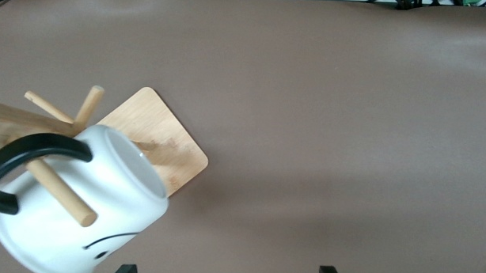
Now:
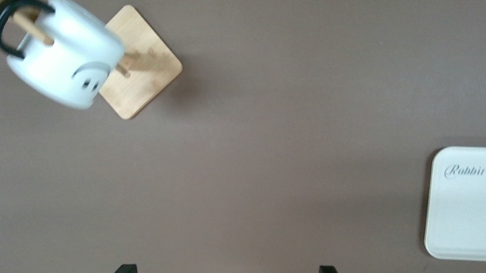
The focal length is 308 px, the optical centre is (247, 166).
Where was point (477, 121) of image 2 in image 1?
out of view
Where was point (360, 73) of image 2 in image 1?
[411, 178]
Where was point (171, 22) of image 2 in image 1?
[197, 109]
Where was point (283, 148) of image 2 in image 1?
[324, 261]
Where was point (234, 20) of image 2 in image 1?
[272, 111]
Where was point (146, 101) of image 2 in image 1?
hidden
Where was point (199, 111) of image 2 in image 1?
[225, 215]
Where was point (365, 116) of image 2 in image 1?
[416, 227]
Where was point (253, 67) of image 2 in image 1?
[292, 166]
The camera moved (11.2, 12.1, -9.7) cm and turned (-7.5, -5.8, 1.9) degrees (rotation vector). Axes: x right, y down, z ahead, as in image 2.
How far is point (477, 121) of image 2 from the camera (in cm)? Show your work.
Match in image 1: out of view, so can't triangulate
Estimated depth ≈ 57.4 cm
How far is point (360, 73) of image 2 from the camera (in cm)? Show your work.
Match in image 1: (411, 178)
Lens distortion: small
Corrected for the turn = (411, 178) rotated by (7.5, 5.8, -1.9) degrees = (454, 131)
Parallax in x = 454 - 360 = 94 px
Pixels from centre = 454 - 247 = 207 px
Depth = (focal length × move right - pixels from centre × move ahead) / parallax = (308 × 11.2 - 207 × (-9.7)) / 94 = (3449.6 - (-2007.9)) / 94 = 5457.5 / 94 = 58.1 cm
